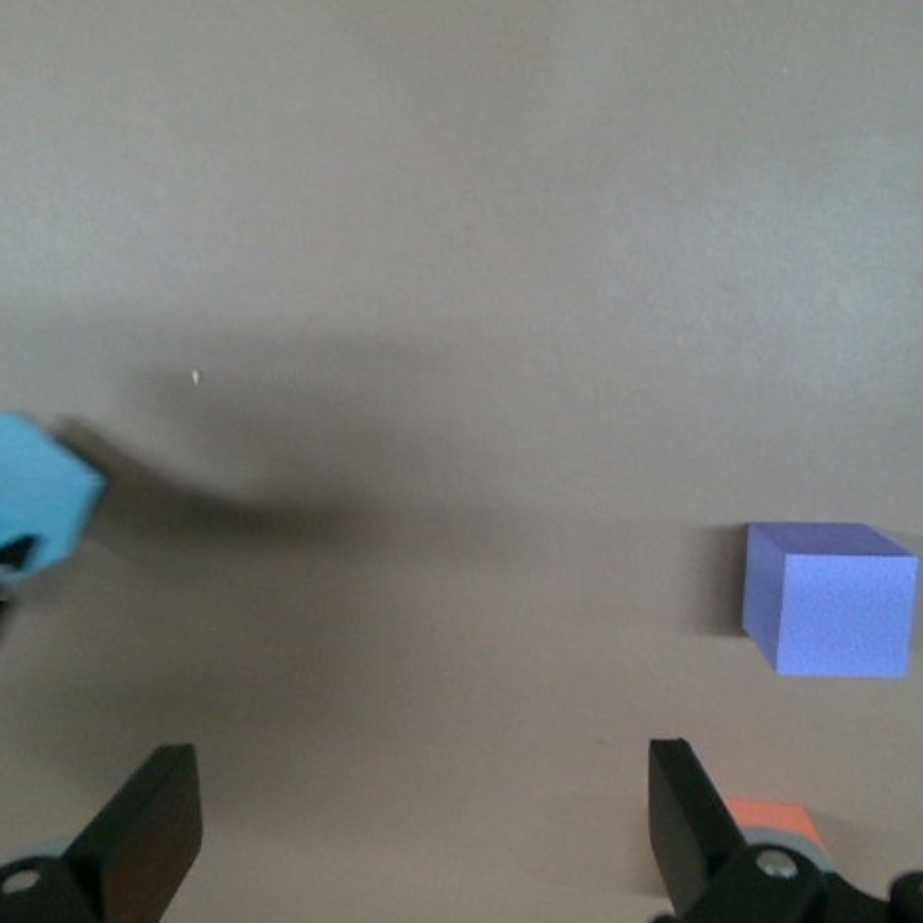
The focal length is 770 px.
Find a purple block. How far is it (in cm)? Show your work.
Pixel: (831, 595)
Opposite edges: (742, 597), (914, 604)
Size in the image = √((914 − 742)² + (604 − 597)²) = 172 px
True size ≈ 8.0 cm
Distance = focal length × true size / size in the image = 770 × 8.0 / 172 = 35.8 cm
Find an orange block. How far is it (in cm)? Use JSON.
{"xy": [771, 815], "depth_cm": 43.3}
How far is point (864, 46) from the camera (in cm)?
35.1
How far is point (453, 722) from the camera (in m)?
0.442
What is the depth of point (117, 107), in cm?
37.7
